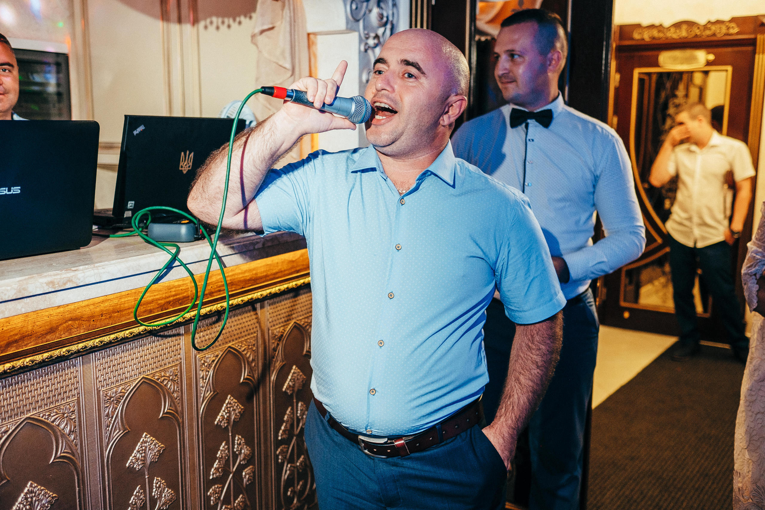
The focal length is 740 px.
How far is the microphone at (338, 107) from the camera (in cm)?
131.5
